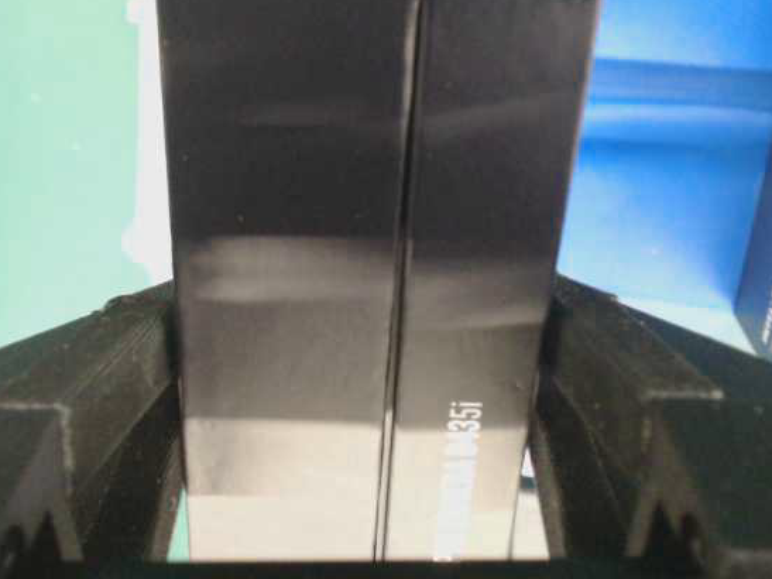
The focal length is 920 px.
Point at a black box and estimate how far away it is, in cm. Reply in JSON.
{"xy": [370, 256], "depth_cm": 11.6}
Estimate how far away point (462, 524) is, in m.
0.138
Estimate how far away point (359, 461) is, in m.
0.133
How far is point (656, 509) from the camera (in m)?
0.096
